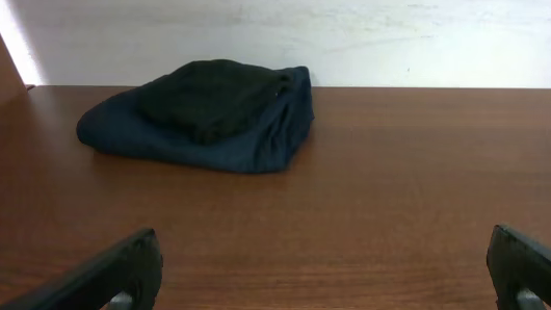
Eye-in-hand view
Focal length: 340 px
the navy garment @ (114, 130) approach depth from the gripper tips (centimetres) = 29
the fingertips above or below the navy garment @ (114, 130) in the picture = below
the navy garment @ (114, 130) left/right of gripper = left
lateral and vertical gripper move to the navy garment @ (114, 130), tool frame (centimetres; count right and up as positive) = -26, -11
